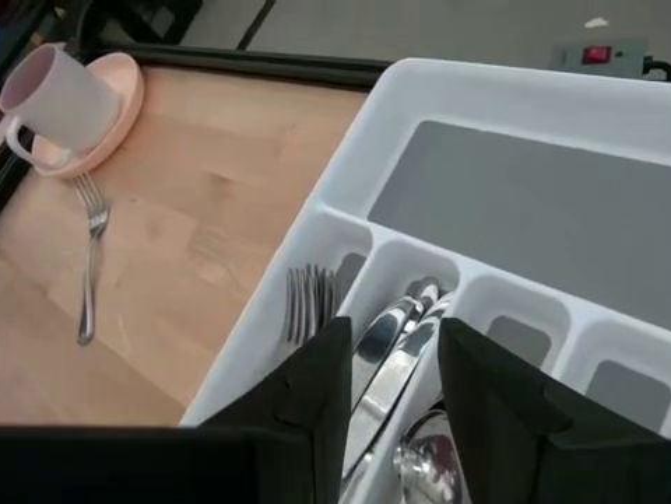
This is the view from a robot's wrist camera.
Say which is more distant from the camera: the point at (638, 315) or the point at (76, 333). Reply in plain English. The point at (76, 333) lies farther out.
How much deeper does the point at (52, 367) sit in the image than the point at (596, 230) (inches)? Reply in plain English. It's 7.5 in deeper.
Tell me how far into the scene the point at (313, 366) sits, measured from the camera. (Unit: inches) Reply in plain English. Looks like 3.0 in.
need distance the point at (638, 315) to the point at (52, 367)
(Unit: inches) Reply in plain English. That's roughly 19.5 in.
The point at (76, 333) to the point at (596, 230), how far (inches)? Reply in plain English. Close to 18.2 in.
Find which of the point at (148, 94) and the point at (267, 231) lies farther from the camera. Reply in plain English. The point at (148, 94) is more distant.
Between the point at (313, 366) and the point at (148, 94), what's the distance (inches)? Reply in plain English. Close to 23.1 in.
